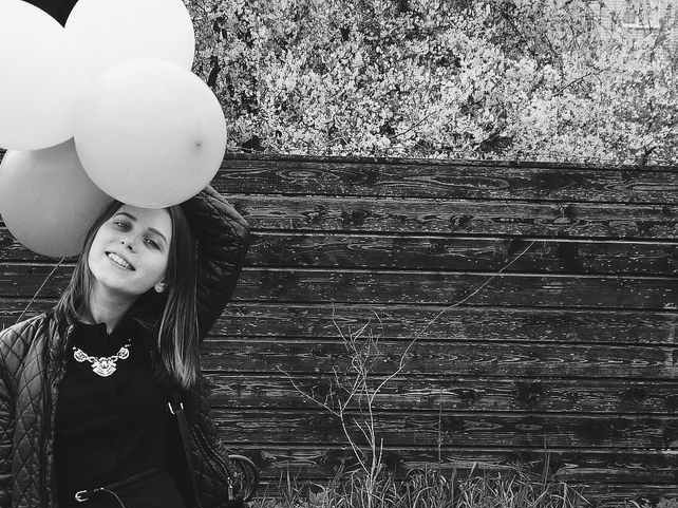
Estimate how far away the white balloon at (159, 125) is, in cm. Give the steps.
Edge pixels: (73, 134), (227, 134)
Physical size ~ 27.5 cm
Size in pixels = 227 - 73 = 154 px
Focal length ~ 1010 px
Depth = focal length * physical size / size in pixels = 1010 * 27.5 / 154 = 180.4 cm
